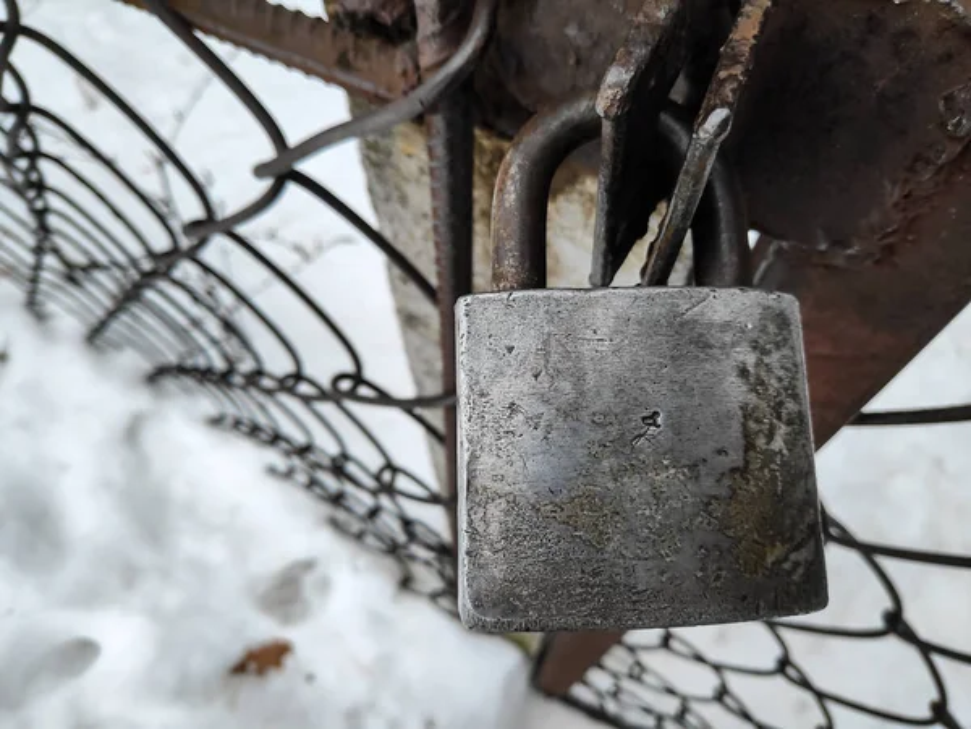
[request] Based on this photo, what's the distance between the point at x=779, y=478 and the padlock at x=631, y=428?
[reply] Around 1 in
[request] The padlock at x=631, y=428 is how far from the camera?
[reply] Around 7 in
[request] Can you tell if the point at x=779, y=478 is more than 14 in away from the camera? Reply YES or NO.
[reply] NO
